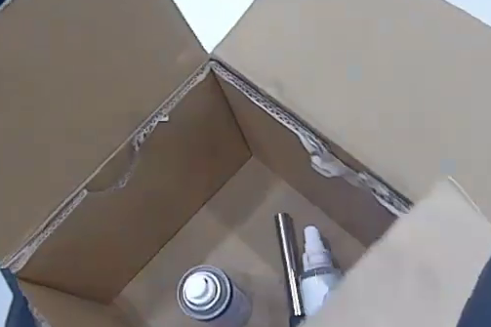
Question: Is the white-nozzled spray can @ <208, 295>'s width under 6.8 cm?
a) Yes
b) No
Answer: a) Yes

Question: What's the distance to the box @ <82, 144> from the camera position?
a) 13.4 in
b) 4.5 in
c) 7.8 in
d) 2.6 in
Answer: a) 13.4 in

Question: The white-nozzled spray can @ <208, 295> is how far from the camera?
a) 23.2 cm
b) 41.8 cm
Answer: b) 41.8 cm

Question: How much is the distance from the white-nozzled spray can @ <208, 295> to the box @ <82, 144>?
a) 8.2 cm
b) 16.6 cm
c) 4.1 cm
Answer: b) 16.6 cm

